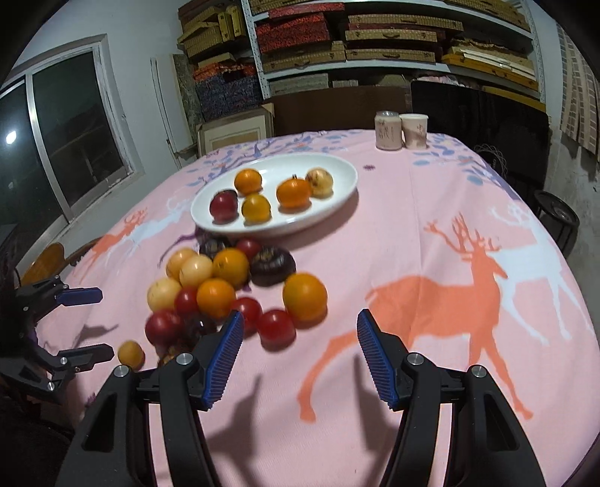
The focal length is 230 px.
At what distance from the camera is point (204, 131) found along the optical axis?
56.94 inches

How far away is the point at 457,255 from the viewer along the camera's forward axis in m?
0.204

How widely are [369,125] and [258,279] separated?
1328mm

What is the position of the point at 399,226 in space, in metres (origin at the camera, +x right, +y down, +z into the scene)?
(0.116, -0.035, 0.257)

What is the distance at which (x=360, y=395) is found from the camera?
0.130 metres

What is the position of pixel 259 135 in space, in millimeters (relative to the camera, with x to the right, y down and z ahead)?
(-275, -787, 1356)

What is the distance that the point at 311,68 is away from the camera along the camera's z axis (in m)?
1.062

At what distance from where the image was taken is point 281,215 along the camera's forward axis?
1.002 feet

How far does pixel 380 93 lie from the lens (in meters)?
1.039

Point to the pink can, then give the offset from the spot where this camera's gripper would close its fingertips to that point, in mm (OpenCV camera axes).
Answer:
(388, 130), offset (197, -322, 316)

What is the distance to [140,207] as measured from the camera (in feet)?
1.528

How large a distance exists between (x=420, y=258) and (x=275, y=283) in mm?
145

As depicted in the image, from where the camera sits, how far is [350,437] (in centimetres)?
10.9

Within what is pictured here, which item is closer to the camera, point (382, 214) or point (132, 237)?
point (382, 214)

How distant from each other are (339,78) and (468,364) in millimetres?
1540

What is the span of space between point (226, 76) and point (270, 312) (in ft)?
6.197

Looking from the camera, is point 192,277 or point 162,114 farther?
point 162,114

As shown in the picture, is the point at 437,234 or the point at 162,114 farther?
the point at 162,114
